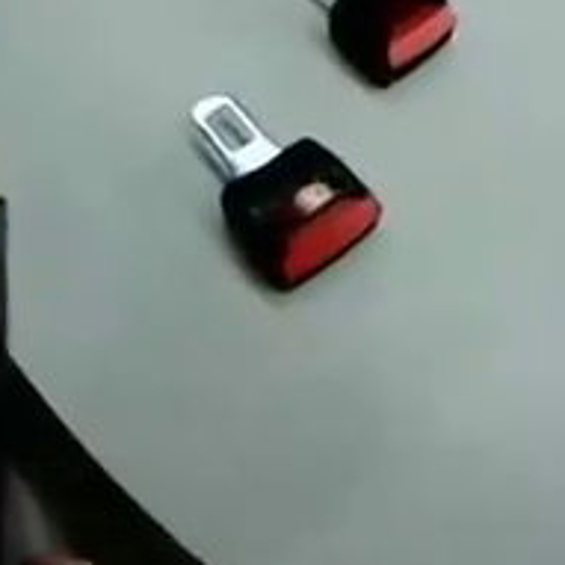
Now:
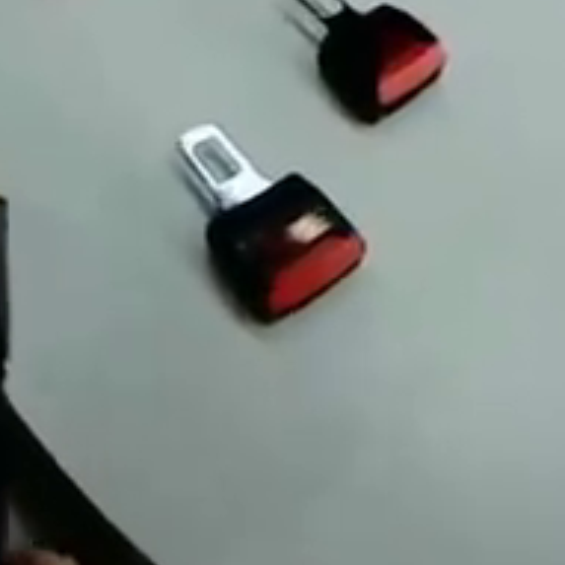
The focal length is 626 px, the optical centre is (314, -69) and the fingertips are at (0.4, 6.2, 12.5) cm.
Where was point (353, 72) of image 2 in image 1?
[363, 37]
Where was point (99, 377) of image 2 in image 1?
[114, 360]
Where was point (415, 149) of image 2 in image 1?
[428, 112]
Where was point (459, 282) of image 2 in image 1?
[475, 245]
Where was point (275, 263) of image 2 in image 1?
[289, 228]
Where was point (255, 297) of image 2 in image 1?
[271, 264]
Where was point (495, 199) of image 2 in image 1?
[508, 161]
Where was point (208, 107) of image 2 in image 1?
[219, 78]
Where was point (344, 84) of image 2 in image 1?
[355, 49]
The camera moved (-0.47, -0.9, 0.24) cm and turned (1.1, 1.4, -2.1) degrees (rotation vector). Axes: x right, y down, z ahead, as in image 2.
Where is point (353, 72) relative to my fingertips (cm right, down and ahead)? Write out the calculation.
Match in image 1: (363, 37)
Lens distortion: small
Corrected for the turn = (363, 37) rotated by (-1.1, -1.4, 2.1) degrees = (344, 51)
Shift in y = 51 − 72 = -21 px
Pixels from centre = 51 − (-69) = 120 px
Depth = (focal length × move down − pixels from centre × move ahead) / shift = (626 × (-0.9) − 120 × 0.24) / (-21) = (-563.4 − 28.8) / (-21) = -592.2 / (-21) = 28.2 cm
Right of the camera ≈ 1.8 cm
Down from the camera ≈ 6.5 cm
From the fingertips = (right, down, depth) − fingertips = (1.8, 6.5, 28.2) − (0.4, 6.2, 12.5) = (1.4, 0.3, 15.7) cm
Between the fingers? no
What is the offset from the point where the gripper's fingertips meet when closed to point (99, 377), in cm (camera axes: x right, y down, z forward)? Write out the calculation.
Match in image 1: (114, 360)
Lens distortion: too large to triangulate
Depth ≈ 18.1 cm
Right of the camera ≈ -8.1 cm
Down from the camera ≈ 16.8 cm
From the fingertips = (right, down, depth) − fingertips = (-8.1, 16.8, 18.1) − (0.4, 6.2, 12.5) = (-8.5, 10.6, 5.6) cm
Between the fingers? no
